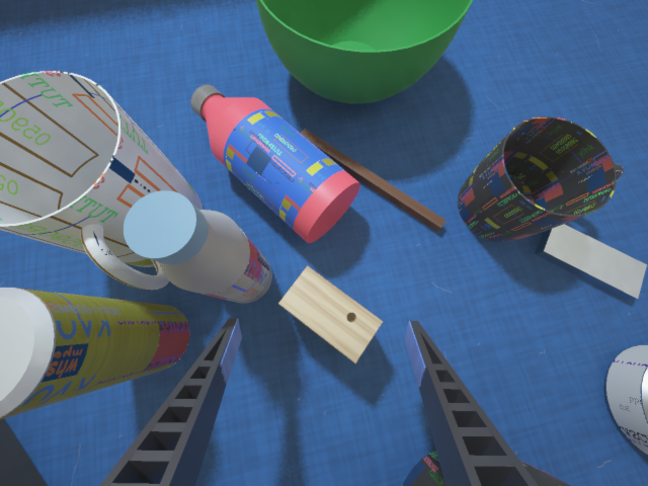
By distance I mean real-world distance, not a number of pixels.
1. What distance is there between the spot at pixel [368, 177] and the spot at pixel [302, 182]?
Roughly 9 centimetres
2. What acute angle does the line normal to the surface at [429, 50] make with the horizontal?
Roughly 2°
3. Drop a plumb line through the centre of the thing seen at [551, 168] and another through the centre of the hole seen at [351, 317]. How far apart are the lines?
Roughly 18 centimetres
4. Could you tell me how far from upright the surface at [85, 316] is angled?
Roughly 0°
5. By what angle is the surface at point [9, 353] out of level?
Roughly 0°
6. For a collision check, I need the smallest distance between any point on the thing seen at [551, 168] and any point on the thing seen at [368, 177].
Roughly 2 centimetres
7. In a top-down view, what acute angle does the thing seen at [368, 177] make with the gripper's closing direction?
Roughly 36°
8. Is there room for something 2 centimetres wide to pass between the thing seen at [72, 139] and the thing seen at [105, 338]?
Nope
